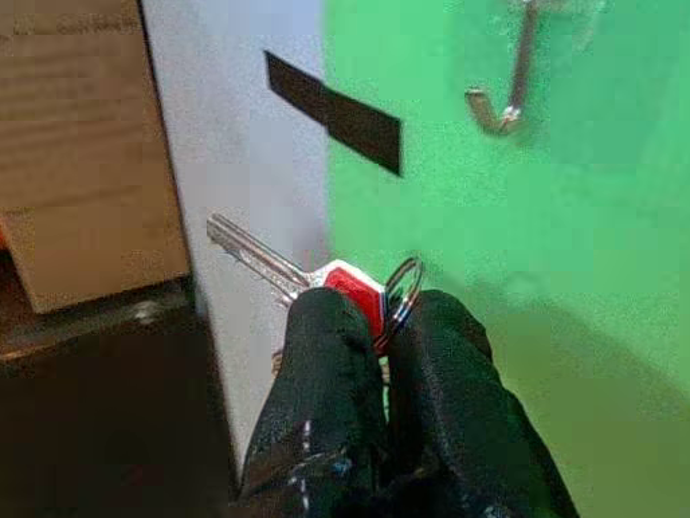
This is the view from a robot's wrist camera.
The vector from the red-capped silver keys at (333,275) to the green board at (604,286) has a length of 5.4cm.
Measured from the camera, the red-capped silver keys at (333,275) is 11.2cm away.
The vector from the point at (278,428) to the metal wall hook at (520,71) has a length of 8.7cm.
